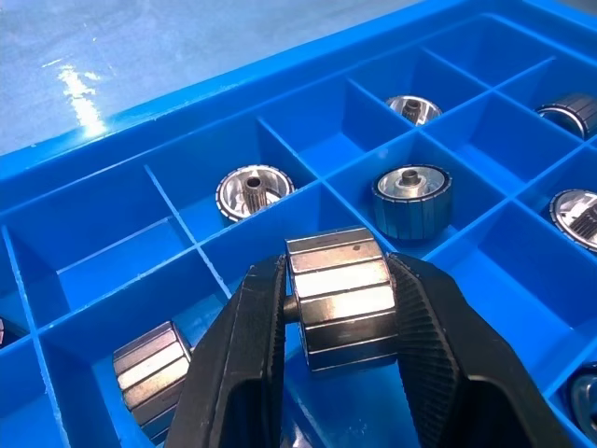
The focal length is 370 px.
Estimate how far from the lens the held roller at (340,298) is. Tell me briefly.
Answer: Looks like 86 mm.
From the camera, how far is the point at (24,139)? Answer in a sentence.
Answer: The depth is 232 mm.
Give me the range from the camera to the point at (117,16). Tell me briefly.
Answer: Estimated at 329 mm.
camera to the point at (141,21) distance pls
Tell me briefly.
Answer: 321 mm or so.
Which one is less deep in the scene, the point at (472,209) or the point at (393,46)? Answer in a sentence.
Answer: The nearer one is the point at (472,209).
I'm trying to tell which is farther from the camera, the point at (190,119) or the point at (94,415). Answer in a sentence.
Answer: The point at (190,119) is farther.
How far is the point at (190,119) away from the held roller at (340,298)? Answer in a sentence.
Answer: It's about 103 mm.
